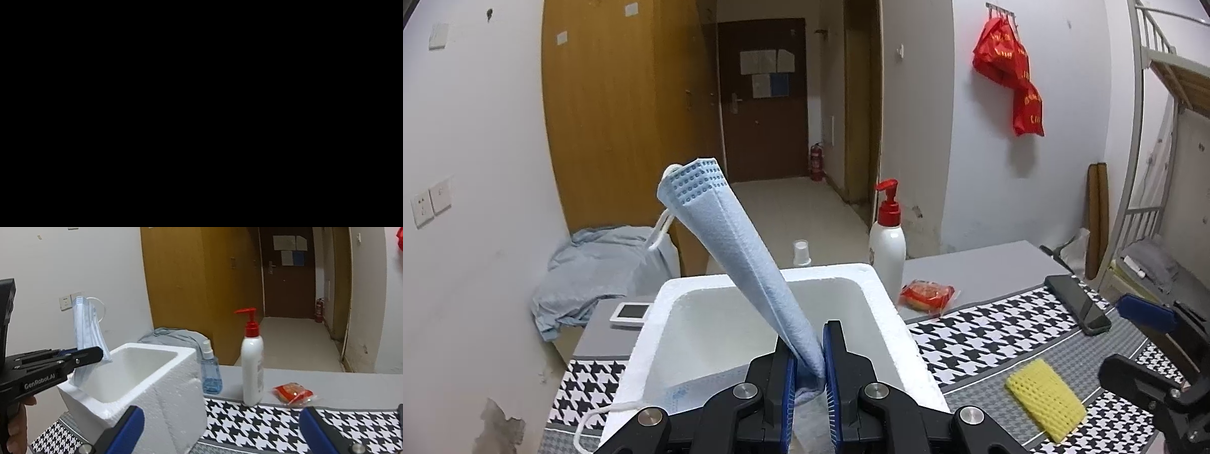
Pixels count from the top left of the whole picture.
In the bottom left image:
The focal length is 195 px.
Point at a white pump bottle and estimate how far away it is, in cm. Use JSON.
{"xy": [252, 365], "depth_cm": 36.0}
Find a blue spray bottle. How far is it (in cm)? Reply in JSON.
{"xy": [210, 371], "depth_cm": 44.1}
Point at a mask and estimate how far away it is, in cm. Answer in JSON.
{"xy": [85, 324], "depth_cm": 19.9}
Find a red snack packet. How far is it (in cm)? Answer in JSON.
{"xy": [295, 393], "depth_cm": 37.9}
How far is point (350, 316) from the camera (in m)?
1.66
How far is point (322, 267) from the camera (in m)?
3.04
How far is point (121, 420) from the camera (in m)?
0.09
